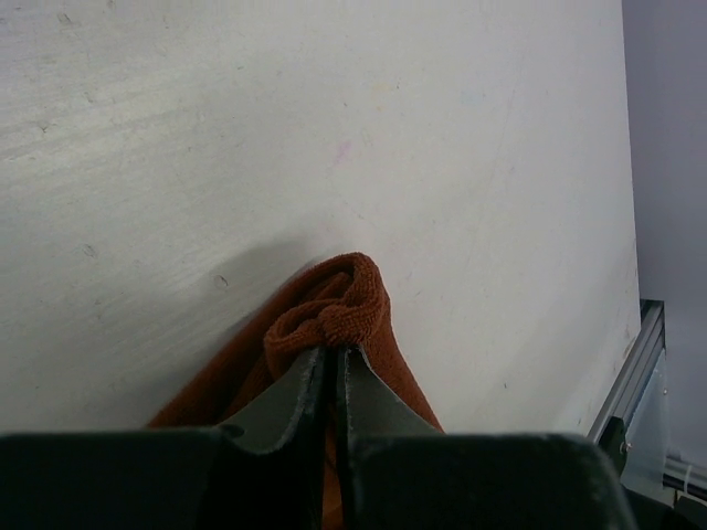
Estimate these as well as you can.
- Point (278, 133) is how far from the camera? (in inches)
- 6.3 inches
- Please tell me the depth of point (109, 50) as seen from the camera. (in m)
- 0.120 meters
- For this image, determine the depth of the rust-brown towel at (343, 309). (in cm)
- 13.5 centimeters
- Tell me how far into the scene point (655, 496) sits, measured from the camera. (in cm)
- 64.8 centimeters
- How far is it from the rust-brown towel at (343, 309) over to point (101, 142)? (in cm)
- 8.5 centimeters
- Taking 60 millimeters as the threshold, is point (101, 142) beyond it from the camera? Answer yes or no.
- Yes
